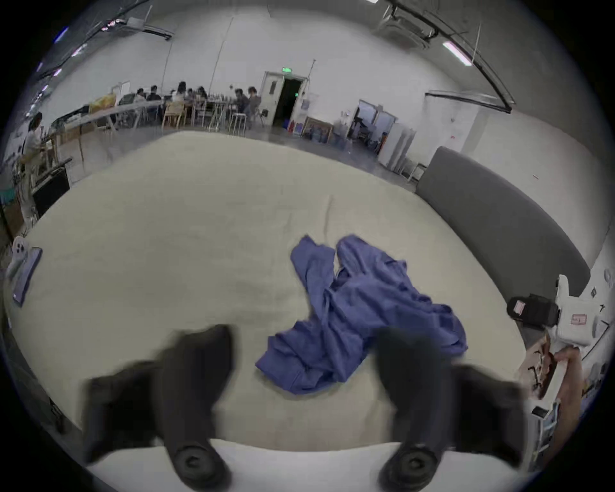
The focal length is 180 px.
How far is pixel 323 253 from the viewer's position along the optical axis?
0.365 meters

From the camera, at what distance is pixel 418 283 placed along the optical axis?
0.411 meters

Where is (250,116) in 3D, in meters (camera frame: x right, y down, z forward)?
(-1.600, -3.681, 4.117)

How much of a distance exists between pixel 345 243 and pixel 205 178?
0.456m

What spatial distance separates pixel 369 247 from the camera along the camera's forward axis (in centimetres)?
41.0

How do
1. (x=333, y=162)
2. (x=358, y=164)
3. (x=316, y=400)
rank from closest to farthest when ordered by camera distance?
1. (x=316, y=400)
2. (x=333, y=162)
3. (x=358, y=164)

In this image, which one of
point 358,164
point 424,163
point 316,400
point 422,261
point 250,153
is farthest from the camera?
point 424,163

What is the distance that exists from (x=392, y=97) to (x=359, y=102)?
1.400 m

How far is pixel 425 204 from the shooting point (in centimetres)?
118.0

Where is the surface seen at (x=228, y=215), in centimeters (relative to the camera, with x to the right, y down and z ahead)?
(-18.0, -7.1, 38.5)

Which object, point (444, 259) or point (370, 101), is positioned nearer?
point (444, 259)

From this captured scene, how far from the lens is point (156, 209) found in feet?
1.055

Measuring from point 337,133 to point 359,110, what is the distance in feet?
5.560

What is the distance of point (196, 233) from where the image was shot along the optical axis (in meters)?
0.313

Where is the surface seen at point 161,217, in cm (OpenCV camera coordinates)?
(-31.9, -6.3, 31.0)

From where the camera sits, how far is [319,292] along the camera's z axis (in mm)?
290

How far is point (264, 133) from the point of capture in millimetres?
4517

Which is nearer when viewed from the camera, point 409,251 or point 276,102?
point 409,251

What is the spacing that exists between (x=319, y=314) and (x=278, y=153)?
0.900 m

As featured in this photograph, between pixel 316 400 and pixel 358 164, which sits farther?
pixel 358 164

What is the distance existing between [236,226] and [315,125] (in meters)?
6.600

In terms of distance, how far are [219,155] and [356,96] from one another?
7.118 meters

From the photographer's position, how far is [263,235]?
0.370 metres
